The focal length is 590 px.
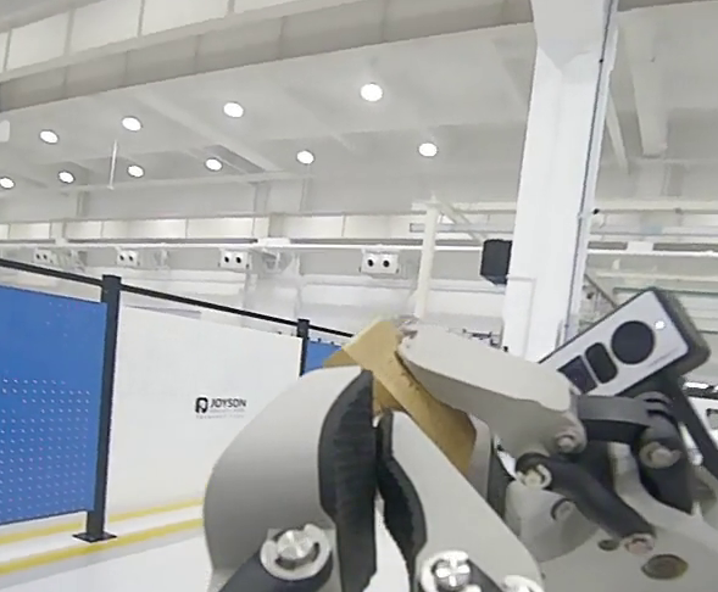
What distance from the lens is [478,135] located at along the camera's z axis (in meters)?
6.733

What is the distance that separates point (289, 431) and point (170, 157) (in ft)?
26.603

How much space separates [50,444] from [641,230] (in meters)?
6.033

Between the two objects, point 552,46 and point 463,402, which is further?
point 552,46

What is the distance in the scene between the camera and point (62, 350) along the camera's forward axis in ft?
7.414

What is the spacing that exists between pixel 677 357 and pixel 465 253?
652.3 centimetres

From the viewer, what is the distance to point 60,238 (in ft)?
26.815

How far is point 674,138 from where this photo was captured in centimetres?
606.2

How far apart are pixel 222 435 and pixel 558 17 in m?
3.091

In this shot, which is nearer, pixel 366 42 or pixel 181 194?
pixel 366 42

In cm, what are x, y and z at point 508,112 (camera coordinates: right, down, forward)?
(149.5, -179.8, 617.1)

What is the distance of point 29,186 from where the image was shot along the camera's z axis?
8061 mm

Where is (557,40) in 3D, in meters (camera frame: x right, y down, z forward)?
(1.213, -1.538, 3.819)

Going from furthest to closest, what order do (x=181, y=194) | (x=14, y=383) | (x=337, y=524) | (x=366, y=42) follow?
(x=181, y=194) → (x=366, y=42) → (x=14, y=383) → (x=337, y=524)

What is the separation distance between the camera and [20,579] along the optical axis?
6.249 ft

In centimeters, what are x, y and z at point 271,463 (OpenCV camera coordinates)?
(-1.7, 3.2, 11.0)

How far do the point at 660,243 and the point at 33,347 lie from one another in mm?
6137

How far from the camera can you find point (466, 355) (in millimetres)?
162

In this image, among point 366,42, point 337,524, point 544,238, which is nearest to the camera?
point 337,524

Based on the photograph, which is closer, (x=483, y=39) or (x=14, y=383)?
(x=14, y=383)

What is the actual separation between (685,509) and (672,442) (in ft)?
0.077

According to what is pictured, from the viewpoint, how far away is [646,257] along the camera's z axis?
6429 mm

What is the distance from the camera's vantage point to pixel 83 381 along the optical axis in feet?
7.637
